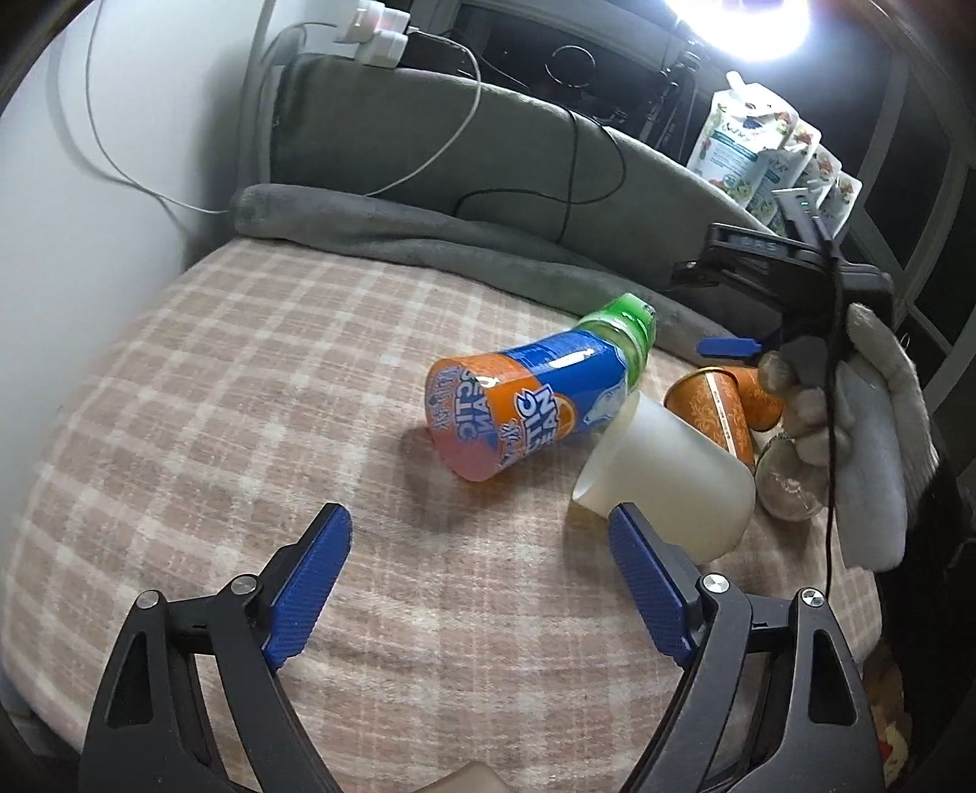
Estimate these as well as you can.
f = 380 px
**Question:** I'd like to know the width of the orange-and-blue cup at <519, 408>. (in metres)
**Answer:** 0.05m or so.

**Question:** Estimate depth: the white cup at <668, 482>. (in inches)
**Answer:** The camera is 7in from the white cup at <668, 482>.

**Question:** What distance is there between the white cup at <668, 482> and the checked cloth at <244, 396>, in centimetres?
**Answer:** About 25cm apart.

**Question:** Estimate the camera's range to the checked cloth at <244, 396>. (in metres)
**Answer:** Roughly 0.19m from the viewpoint.

